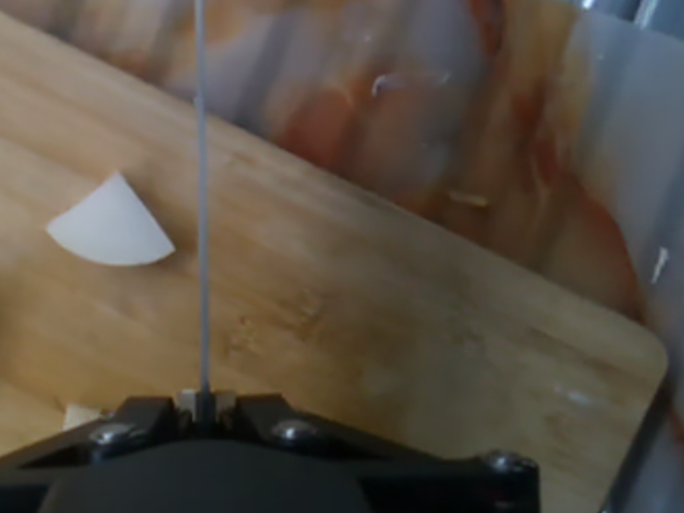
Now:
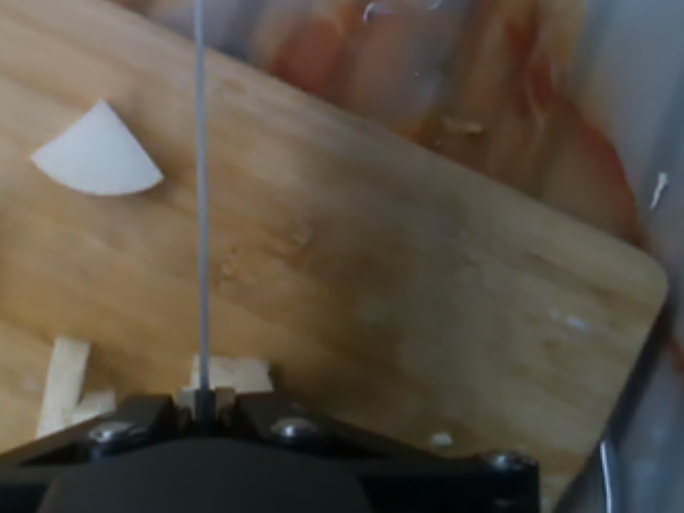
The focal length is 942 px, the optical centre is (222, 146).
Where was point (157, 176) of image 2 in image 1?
[170, 247]
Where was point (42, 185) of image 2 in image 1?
[56, 254]
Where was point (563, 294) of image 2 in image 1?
[566, 369]
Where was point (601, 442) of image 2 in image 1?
out of view
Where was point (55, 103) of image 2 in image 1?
[71, 173]
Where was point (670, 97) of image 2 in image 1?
[672, 174]
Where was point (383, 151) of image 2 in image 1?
[391, 225]
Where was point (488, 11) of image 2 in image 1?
[495, 87]
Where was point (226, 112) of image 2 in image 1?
[238, 183]
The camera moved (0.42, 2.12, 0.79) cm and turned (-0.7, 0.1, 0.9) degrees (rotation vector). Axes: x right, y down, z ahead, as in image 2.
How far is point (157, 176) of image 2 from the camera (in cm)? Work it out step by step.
Same point in image 1: (170, 247)
Lens distortion: small
Corrected for the turn = (170, 247) rotated by (0.7, -0.1, -0.9) degrees = (170, 236)
Shift in y = 236 - 176 = 60 px
Pixels from centre = 236 - 146 = 90 px
Depth = (focal length × move down - pixels from centre × move ahead) / shift = (942 × 2.12 - 90 × 0.79) / 60 = (1997.04 - 71.1) / 60 = 1925.94 / 60 = 32.1 cm
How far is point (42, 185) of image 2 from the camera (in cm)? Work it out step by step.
Same point in image 1: (56, 254)
Lens distortion: small
Corrected for the turn = (56, 254) rotated by (0.7, -0.1, -0.9) degrees = (56, 245)
Shift in y = 245 - 185 = 60 px
Pixels from centre = 245 - 146 = 99 px
Depth = (focal length × move down - pixels from centre × move ahead) / shift = (942 × 2.12 - 99 × 0.79) / 60 = (1997.04 - 78.21) / 60 = 1918.83 / 60 = 32.0 cm
